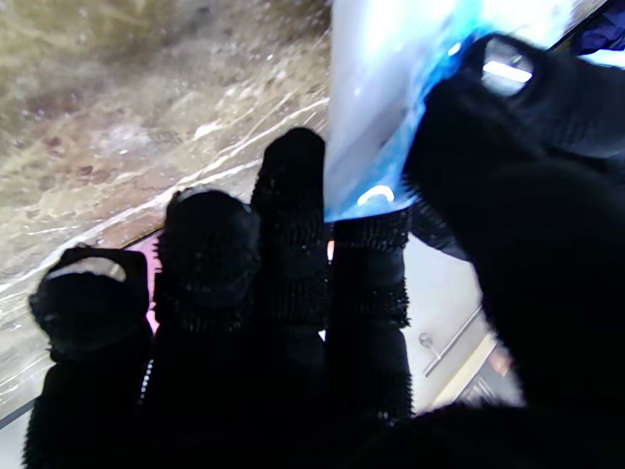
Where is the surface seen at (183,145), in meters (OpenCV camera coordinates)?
(-0.046, -0.032, 0.122)

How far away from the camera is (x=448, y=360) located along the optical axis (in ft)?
2.505

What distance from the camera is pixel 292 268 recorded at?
8.9 centimetres

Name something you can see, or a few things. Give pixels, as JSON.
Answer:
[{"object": "packet", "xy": [383, 124]}]

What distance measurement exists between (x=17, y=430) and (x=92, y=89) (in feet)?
1.952

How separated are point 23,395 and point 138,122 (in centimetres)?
36.9

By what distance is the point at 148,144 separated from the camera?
10.8cm

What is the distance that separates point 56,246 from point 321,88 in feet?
0.403

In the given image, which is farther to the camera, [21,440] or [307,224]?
[21,440]

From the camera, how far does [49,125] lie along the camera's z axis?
76 millimetres

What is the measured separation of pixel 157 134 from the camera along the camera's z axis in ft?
0.351

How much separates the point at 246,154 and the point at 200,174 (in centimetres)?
2.4

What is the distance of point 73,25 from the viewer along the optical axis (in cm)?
6.2

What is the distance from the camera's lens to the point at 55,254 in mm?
125

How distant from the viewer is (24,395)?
31.4 centimetres

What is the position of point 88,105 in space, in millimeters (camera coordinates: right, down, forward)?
(-54, -31, 80)

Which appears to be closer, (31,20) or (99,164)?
(31,20)

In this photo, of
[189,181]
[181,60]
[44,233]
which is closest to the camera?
[181,60]
